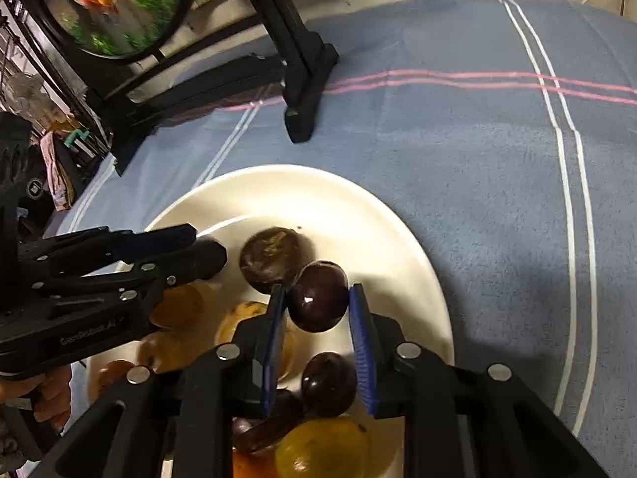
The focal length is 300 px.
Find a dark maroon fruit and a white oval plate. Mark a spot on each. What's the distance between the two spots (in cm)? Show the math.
Dark maroon fruit: pixel (318, 292), depth ≈ 11.6 cm
White oval plate: pixel (348, 227), depth ≈ 16.7 cm
Gap in the image plane ≈ 2.9 cm
Depth gap = 16.7 − 11.6 = 5.1 cm
Straight-line distance = √(gap in the image plane² + depth gap²) = √(2.9² + 5.1²) = 5.9 cm
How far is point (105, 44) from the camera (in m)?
0.280
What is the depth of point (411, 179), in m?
0.184
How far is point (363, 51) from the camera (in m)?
0.298
